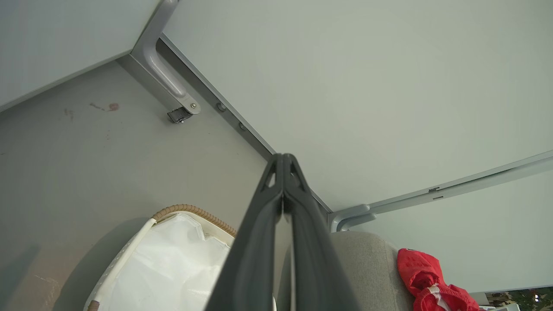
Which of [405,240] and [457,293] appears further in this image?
[405,240]

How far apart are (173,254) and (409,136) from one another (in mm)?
697

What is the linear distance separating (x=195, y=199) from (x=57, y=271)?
0.929ft

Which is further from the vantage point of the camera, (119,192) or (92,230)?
(119,192)

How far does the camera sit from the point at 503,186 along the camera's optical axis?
2.228 feet

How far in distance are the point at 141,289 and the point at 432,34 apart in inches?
30.30

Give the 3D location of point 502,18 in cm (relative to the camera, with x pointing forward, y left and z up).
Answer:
(40.4, -47.1, 27.2)

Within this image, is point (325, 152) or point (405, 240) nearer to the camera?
point (325, 152)

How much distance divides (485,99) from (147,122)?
0.876 metres

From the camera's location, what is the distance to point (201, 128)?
66.1 centimetres

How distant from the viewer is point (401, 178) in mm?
749

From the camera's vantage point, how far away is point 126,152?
0.467m

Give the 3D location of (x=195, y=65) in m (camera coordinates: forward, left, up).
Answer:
(0.625, 0.243, 0.249)

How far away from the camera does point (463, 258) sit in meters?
0.973

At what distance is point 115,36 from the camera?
1.258ft

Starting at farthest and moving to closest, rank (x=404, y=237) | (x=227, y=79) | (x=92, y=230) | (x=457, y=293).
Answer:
(x=404, y=237)
(x=227, y=79)
(x=457, y=293)
(x=92, y=230)

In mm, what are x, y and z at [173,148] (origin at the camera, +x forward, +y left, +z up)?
(562, 276, 0)

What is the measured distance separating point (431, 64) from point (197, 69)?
0.631m

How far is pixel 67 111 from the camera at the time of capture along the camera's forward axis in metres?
0.409

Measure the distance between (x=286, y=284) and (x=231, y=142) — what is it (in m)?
0.498

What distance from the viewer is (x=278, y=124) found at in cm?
70.4

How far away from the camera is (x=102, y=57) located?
0.407m

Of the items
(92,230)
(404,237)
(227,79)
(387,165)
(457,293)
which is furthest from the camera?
(404,237)
